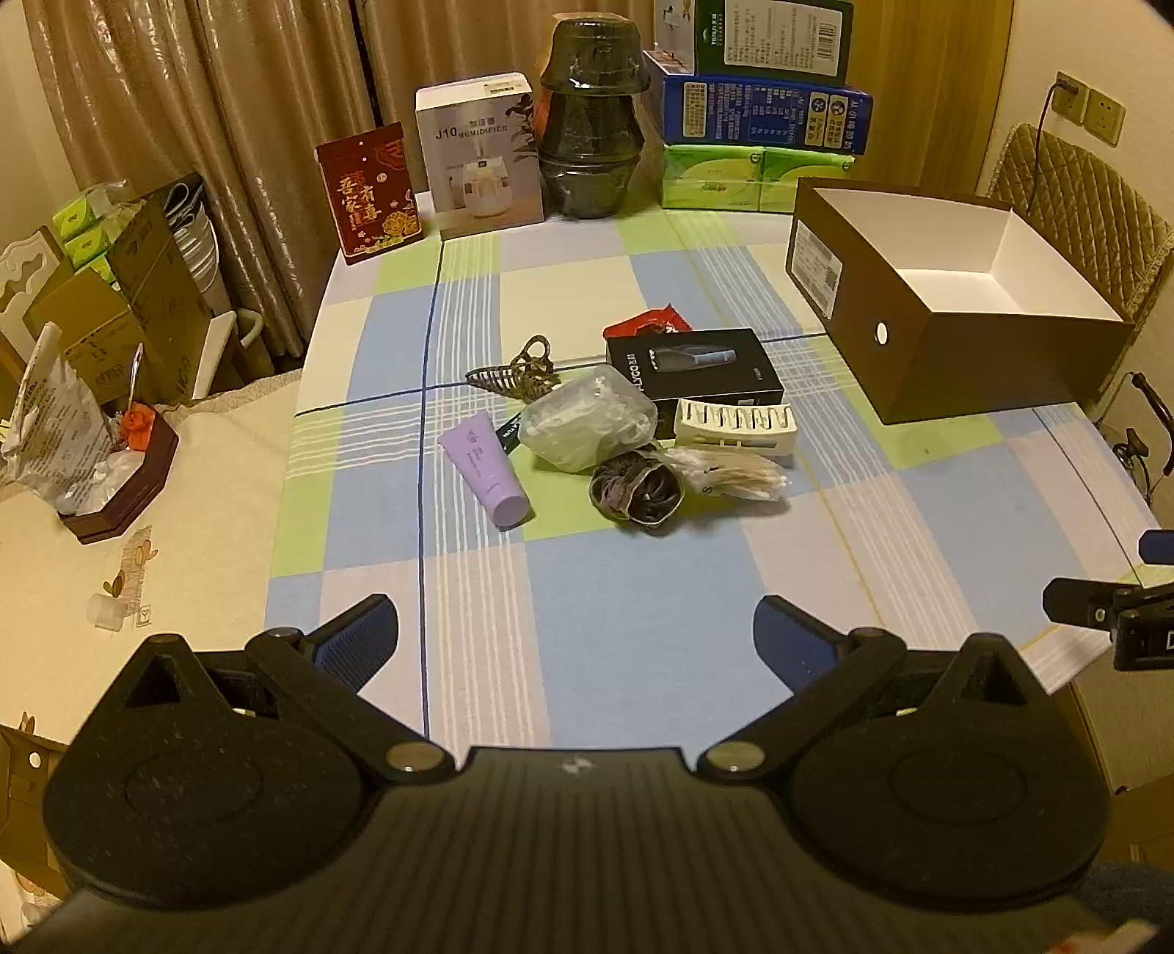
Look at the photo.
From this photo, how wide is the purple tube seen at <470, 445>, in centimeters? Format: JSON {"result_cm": 3.3}
